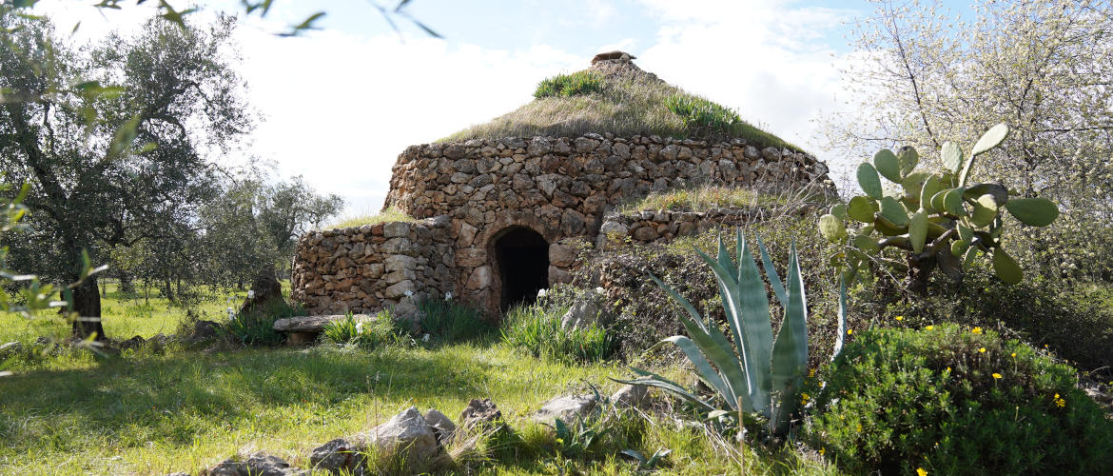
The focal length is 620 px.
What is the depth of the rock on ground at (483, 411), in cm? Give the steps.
Edge pixels: (460, 413), (502, 413)
Actual size ≈ 25.6 cm
Size in the image = 502 − 460 = 42 px
Depth = focal length × actual size ÷ size in the image = 620 × 25.6 ÷ 42 = 377.9 cm
